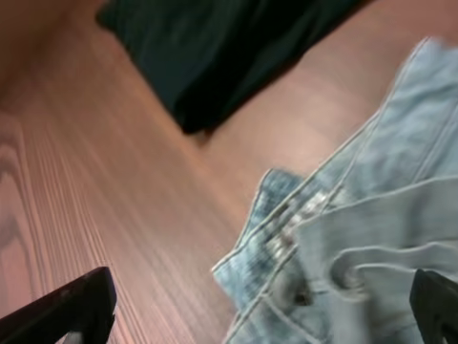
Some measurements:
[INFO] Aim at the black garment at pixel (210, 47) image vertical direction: up
